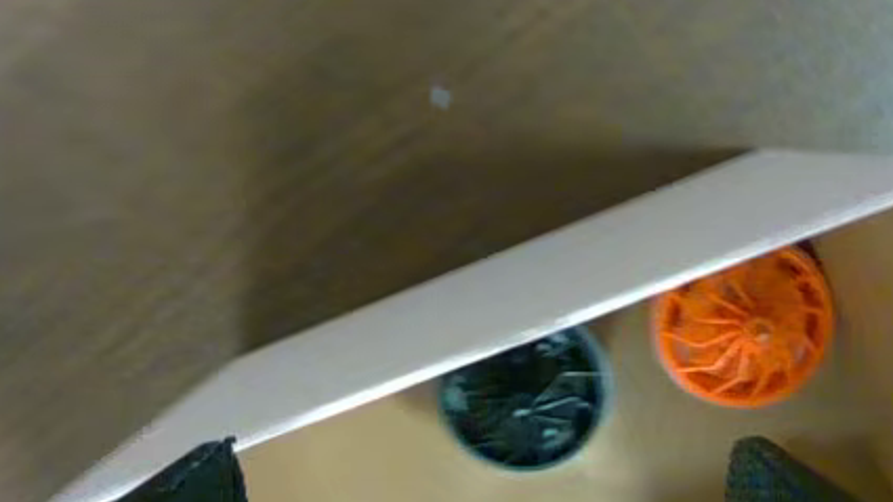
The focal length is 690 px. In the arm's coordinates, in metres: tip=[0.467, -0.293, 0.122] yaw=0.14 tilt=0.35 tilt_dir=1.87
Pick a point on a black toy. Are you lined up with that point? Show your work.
Black toy: at (526, 393)
Where the gripper would land: (511, 296)
Gap right in the image ≈ 0.005 m
Gap up in the image ≈ -0.024 m
Image right, in the arm's axes = (cos(yaw), sin(yaw)) = (cos(0.14), sin(0.14)) = (0.990, 0.140)
Image up, in the arm's axes = (-sin(yaw), cos(yaw)) = (-0.140, 0.990)
Move = gap right × image right + gap up × image up = 0.005 × (0.990, 0.140) + (-0.024) × (-0.140, 0.990) = (0.008, -0.023) m
New position = tip + move = (0.467, -0.293) + (0.008, -0.023) = (0.475, -0.316) m
Length of the move = √(0.008² + (-0.023)²) = 0.024 m
Lined up (within 0.02 m)? 0.024 ≥ 0.02, so no
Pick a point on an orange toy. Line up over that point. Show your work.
Orange toy: at (746, 326)
Where the gripper would land: (511, 296)
Gap right in the image ≈ 0.067 m
Gap up in the image ≈ -0.002 m
Image right, in the arm's axes = (cos(yaw), sin(yaw)) = (cos(0.14), sin(0.14)) = (0.990, 0.140)
Image up, in the arm's axes = (-sin(yaw), cos(yaw)) = (-0.140, 0.990)
Move = gap right × image right + gap up × image up = 0.067 × (0.990, 0.140) + (-0.002) × (-0.140, 0.990) = (0.067, 0.007) m
New position = tip + move = (0.467, -0.293) + (0.067, 0.007) = (0.534, -0.286) m
Length of the move = √(0.067² + 0.007²) = 0.067 m
Lined up to begin with (within 0.02 m)? 0.067 ≥ 0.02, so no
